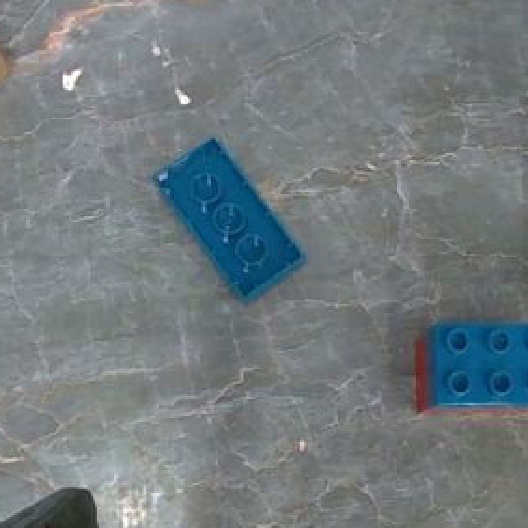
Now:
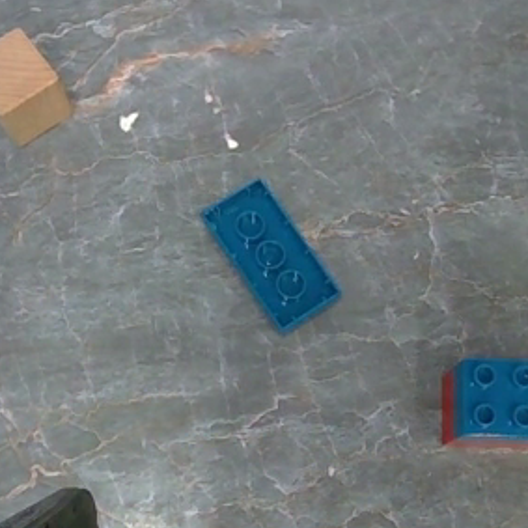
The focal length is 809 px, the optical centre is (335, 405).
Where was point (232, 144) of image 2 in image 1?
[184, 100]
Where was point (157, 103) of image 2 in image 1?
[101, 58]
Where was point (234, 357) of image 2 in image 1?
[195, 329]
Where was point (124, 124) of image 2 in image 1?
[66, 82]
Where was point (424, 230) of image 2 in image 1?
[392, 185]
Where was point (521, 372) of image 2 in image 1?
[496, 336]
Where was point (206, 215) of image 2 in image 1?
[159, 178]
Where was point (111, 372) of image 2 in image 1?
[65, 350]
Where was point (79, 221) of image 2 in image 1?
[23, 189]
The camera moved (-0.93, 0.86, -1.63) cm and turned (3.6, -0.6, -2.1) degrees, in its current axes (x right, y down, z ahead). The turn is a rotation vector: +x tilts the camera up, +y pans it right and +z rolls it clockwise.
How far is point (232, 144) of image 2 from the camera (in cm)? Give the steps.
Match in image 1: (184, 100)
Lens distortion: small
Without the rotation = (184, 100) rotated by (-3.6, 0.6, 2.1) degrees = (206, 152)
Shift in x = 206 - 232 = -26 px
Pixels from centre = 206 - 335 = -129 px
Depth = (focal length × move right - pixels from centre × move ahead) / shift = (809 × (-0.93) - (-129) × (-1.63)) / (-26) = (-752.37 - 210.27) / (-26) = -962.64 / (-26) = 37.0 cm
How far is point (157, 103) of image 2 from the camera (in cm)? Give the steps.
Match in image 1: (101, 58)
Lens distortion: small
Without the rotation = (101, 58) rotated by (-3.6, 0.6, 2.1) degrees = (127, 110)
Shift in x = 127 - 157 = -30 px
Pixels from centre = 127 - 335 = -208 px
Depth = (focal length × move right - pixels from centre × move ahead) / shift = (809 × (-0.93) - (-208) × (-1.63)) / (-30) = (-752.37 - 339.04) / (-30) = -1091.41 / (-30) = 36.4 cm
